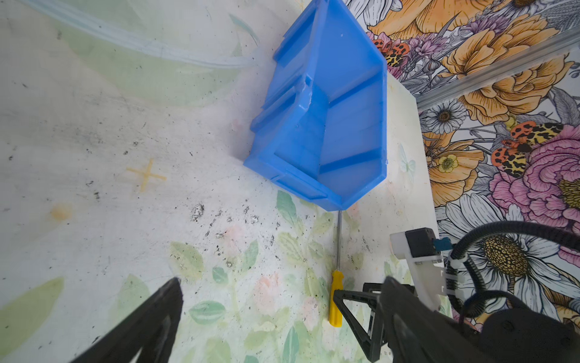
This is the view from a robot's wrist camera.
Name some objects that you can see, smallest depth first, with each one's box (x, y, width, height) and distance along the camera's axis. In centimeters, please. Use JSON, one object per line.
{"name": "clear plastic lid", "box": [22, 0, 237, 68], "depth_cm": 27.6}
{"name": "blue plastic bin", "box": [244, 0, 143, 211], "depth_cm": 37.3}

